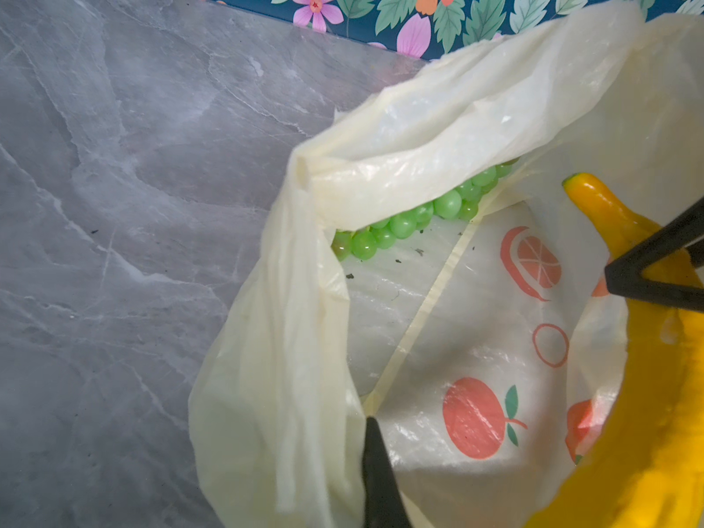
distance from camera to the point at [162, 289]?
176mm
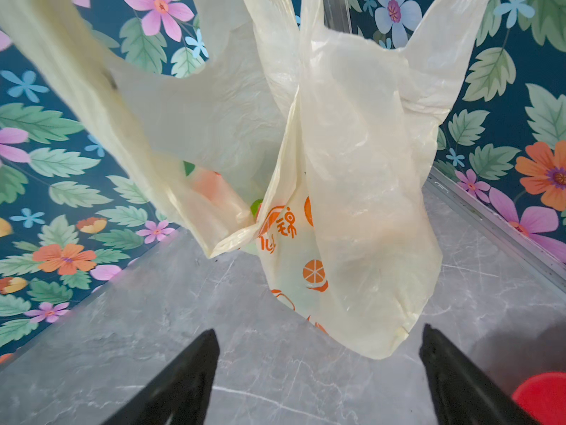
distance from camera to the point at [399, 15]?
278mm
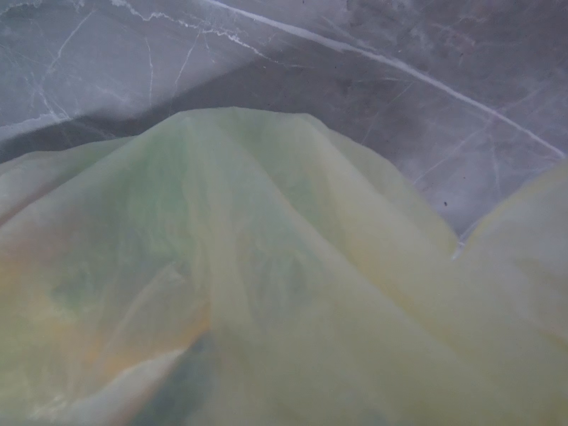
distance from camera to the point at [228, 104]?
162mm
